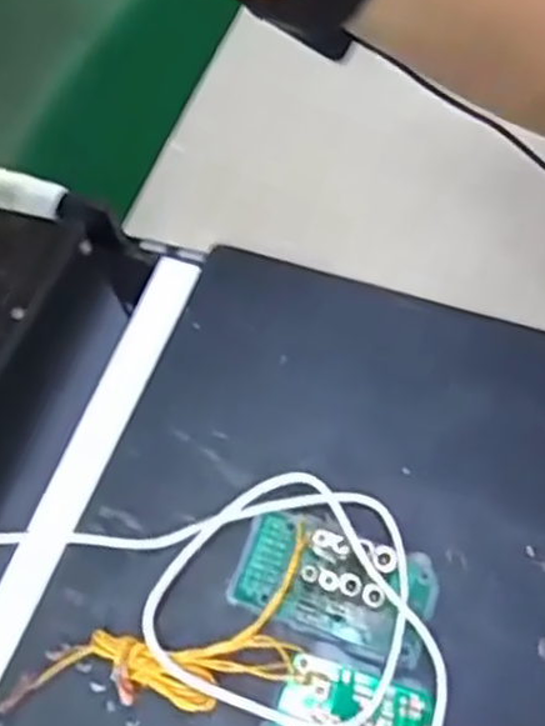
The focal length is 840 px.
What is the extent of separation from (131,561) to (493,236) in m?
0.250

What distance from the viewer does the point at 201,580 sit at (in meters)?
0.389

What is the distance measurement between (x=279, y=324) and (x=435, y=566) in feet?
0.471

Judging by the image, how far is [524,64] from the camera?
1.126 ft

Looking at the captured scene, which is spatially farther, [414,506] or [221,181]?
[221,181]

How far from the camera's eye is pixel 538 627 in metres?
0.365

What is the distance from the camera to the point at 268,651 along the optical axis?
0.361 m

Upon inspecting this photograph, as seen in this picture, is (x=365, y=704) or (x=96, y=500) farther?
(x=96, y=500)

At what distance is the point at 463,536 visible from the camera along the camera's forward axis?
1.272 ft

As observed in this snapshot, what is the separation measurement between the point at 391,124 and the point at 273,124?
0.064 metres

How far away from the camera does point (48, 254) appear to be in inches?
14.93

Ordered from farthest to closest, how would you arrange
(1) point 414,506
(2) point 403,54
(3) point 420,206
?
(3) point 420,206 → (1) point 414,506 → (2) point 403,54

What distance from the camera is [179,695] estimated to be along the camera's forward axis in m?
0.356

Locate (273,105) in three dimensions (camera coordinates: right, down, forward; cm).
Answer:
(0.0, -13.3, 42.0)

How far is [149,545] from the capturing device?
0.392 m

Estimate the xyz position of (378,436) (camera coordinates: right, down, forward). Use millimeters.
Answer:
(52, 35, 411)

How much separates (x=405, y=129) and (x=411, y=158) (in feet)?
0.061

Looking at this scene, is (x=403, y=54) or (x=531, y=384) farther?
(x=531, y=384)

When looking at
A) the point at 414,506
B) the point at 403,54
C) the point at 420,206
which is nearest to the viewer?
the point at 403,54

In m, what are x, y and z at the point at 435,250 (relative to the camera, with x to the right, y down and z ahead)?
(0.092, -0.064, 0.463)

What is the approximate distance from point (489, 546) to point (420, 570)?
0.033 metres

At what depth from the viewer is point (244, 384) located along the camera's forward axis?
1.412 ft

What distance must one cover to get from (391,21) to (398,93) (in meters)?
0.055
